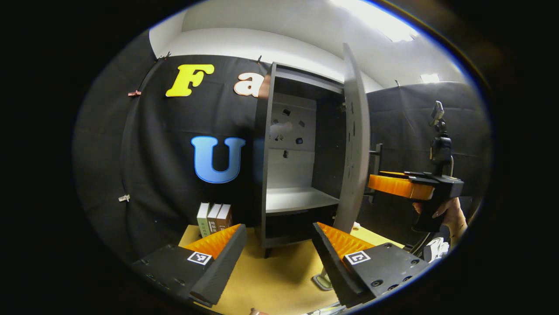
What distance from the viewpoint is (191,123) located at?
0.694 meters

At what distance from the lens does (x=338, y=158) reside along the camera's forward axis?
63.0 cm

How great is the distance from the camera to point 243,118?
0.824 meters

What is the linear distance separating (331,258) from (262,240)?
1.576 ft

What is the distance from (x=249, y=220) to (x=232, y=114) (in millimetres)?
809

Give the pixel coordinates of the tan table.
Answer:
[270,275]

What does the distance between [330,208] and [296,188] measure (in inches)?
9.73

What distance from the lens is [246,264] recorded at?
437mm

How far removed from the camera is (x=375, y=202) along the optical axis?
3.270 feet

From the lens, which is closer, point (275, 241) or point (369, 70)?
point (275, 241)

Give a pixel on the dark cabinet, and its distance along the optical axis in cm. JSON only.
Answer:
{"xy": [261, 175], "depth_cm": 46.7}

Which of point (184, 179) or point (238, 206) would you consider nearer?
point (184, 179)

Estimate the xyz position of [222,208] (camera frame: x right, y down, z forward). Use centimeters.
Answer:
(-25.0, 24.8, 55.6)

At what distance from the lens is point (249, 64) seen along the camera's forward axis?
31.55 inches

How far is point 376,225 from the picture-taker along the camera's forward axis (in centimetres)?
91.9

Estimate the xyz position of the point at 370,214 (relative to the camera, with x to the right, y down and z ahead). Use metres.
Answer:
(0.862, 0.573, 1.009)

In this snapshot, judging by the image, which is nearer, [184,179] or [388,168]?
[184,179]

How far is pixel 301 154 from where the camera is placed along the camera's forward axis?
81.5 cm
